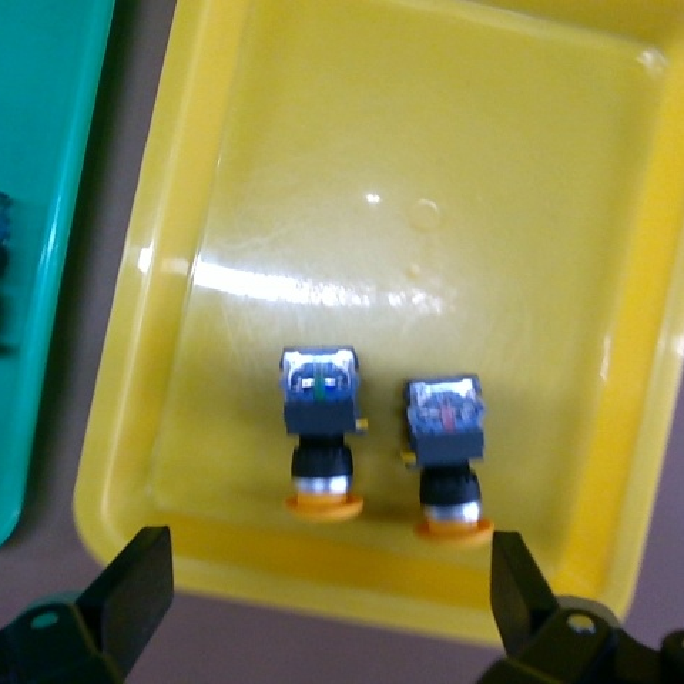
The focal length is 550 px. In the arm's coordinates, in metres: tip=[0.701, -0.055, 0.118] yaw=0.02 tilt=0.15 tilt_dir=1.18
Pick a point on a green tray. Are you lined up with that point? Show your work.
Green tray: pixel (6, 74)
Going straight down, the gripper lands at: (336, 479)
Gap right in the image ≈ -0.160 m
Gap up in the image ≈ 0.197 m
Image right, in the arm's axes = (cos(yaw), sin(yaw)) = (cos(0.02), sin(0.02)) = (1.000, 0.020)
Image up, in the arm's axes = (-sin(yaw), cos(yaw)) = (-0.020, 1.000)
Move = gap right × image right + gap up × image up = -0.160 × (1.000, 0.020) + 0.197 × (-0.020, 1.000) = (-0.164, 0.194) m
New position = tip + move = (0.701, -0.055) + (-0.164, 0.194) = (0.537, 0.139) m
Length of the move = √((-0.164)² + 0.194²) = 0.254 m
Lined up (within 0.02 m)? 0.254 ≥ 0.02, so no
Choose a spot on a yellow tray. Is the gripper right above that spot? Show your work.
Yellow tray: pixel (441, 185)
Going straight down, the gripper lands at: (336, 479)
Gap right in the image ≈ 0.055 m
Gap up in the image ≈ 0.143 m
Image right, in the arm's axes = (cos(yaw), sin(yaw)) = (cos(0.02), sin(0.02)) = (1.000, 0.020)
Image up, in the arm's axes = (-sin(yaw), cos(yaw)) = (-0.020, 1.000)
Move = gap right × image right + gap up × image up = 0.055 × (1.000, 0.020) + 0.143 × (-0.020, 1.000) = (0.052, 0.144) m
New position = tip + move = (0.701, -0.055) + (0.052, 0.144) = (0.753, 0.089) m
Length of the move = √(0.052² + 0.144²) = 0.153 m
Lined up (within 0.02 m)? 0.153 ≥ 0.02, so no
